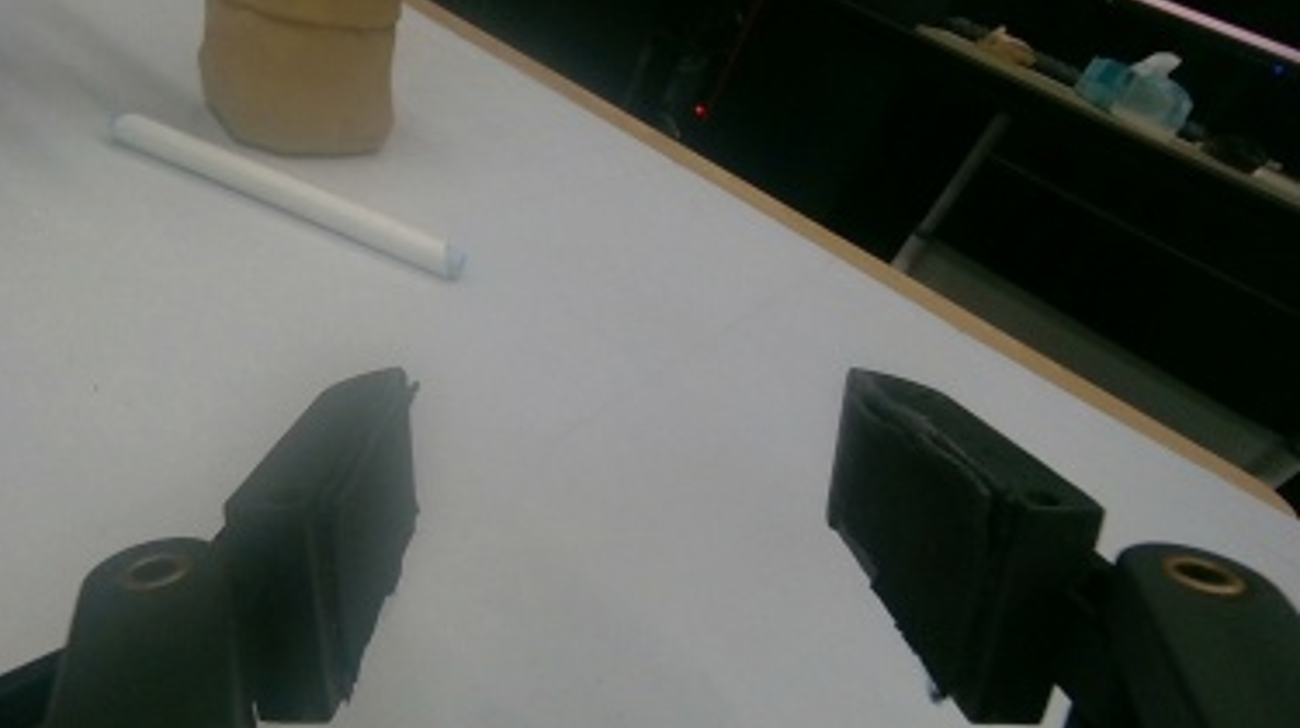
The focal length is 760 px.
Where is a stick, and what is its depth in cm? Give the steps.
Position in the image: (282, 195)
Endpoints: (113, 121), (461, 267)
Span in the image = sqrt((461 - 113)**2 + (267 - 121)**2) = 377 px
True span ~ 14.5 cm
Depth = focal length * true span / span in the image = 760 * 14.5 / 377 = 29.2 cm
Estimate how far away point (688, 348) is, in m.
0.310
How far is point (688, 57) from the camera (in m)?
1.844
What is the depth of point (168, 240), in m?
0.255
